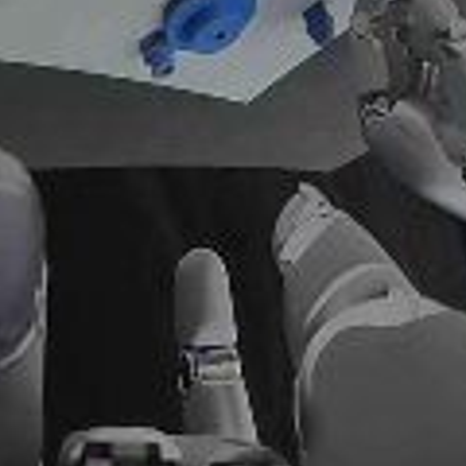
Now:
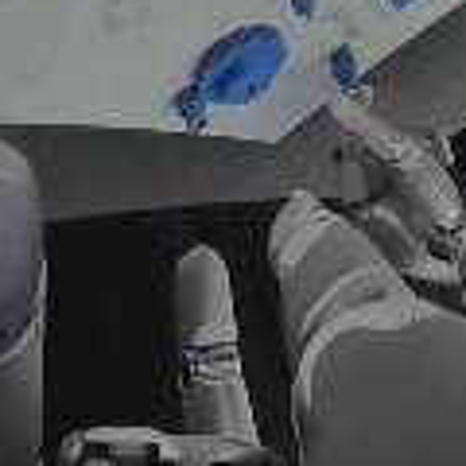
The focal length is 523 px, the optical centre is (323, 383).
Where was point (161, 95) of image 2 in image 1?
[126, 37]
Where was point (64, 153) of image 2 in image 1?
[26, 96]
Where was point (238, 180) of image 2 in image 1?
[213, 141]
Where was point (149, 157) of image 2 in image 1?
[116, 107]
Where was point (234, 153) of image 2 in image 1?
[207, 110]
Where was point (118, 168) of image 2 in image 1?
[83, 117]
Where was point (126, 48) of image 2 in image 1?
out of view
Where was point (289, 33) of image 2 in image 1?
out of view
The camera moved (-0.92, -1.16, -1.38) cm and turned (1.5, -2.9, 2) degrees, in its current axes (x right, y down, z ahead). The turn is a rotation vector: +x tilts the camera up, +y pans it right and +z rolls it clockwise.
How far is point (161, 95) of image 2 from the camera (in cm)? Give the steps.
In image 1: (126, 37)
Lens distortion: too large to triangulate
Estimated depth ≈ 31.6 cm
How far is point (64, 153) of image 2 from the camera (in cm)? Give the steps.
In image 1: (26, 96)
Lens distortion: too large to triangulate
Estimated depth ≈ 32.6 cm
